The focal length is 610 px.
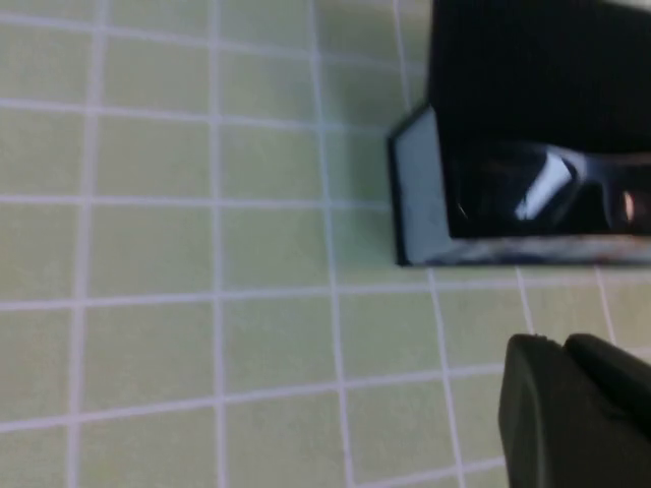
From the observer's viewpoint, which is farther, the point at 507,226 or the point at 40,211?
the point at 507,226

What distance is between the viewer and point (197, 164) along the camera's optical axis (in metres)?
0.248

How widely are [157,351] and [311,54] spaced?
154 millimetres

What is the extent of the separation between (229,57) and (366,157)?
74 mm

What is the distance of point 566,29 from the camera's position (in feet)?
0.864

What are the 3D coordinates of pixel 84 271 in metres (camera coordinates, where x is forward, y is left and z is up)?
(0.219, 0.084, -0.007)

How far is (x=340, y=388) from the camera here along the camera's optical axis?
23.4 centimetres

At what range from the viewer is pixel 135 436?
20.8cm

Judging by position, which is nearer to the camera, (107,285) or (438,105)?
(107,285)

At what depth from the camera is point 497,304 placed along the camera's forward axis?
0.270 metres

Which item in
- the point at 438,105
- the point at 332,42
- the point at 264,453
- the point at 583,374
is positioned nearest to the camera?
the point at 583,374

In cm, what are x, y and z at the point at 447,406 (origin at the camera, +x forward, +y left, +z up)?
(24.8, -5.0, -6.2)

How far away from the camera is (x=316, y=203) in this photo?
0.260 metres

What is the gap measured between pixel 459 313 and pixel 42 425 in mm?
164

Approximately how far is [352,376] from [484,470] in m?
0.065

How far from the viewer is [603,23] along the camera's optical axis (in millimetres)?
269

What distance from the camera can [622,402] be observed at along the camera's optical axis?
0.088m

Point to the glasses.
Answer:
(539, 193)
